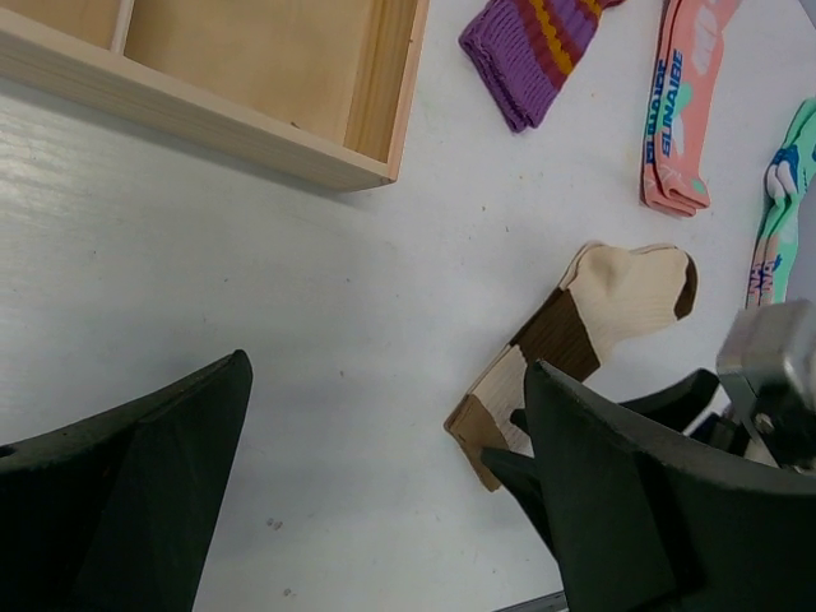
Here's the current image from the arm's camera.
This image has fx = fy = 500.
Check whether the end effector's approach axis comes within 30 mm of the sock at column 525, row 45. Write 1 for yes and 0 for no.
0
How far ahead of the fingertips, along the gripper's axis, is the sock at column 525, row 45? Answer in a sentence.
Moving straight along its axis, the tool tip reaches the level of the sock at column 525, row 45 after 25.2 cm.
